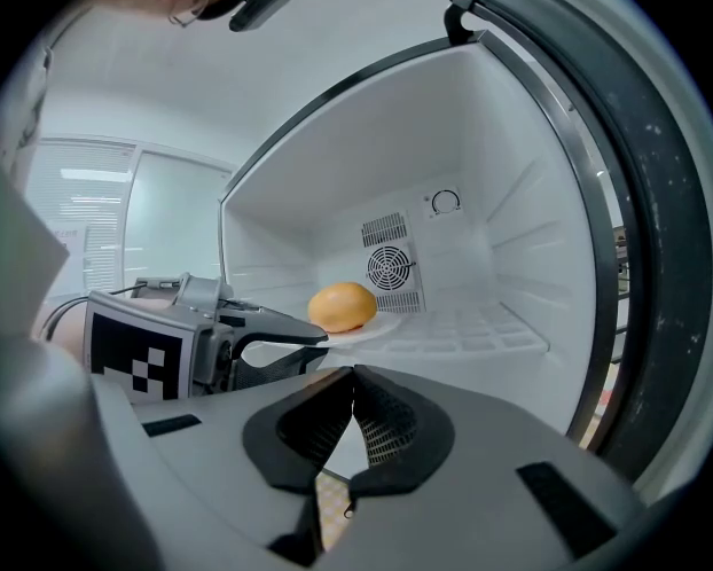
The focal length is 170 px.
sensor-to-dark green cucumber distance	dark green cucumber not visible
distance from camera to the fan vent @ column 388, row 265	32 centimeters
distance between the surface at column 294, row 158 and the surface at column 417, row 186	21 centimeters
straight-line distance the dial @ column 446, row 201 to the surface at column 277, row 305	35 centimeters
